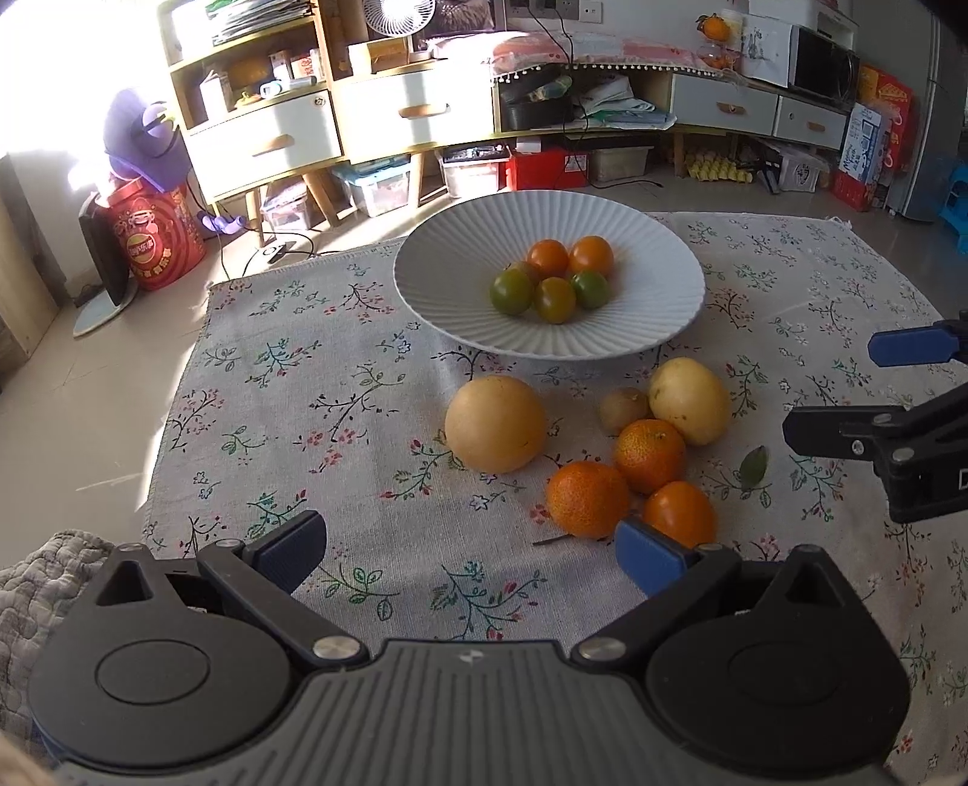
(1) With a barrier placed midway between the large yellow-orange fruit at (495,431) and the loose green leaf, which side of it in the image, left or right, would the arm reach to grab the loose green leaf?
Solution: right
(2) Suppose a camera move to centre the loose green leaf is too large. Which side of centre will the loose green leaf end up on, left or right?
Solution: left
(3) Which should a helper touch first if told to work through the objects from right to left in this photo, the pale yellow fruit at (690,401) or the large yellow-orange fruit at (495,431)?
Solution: the pale yellow fruit
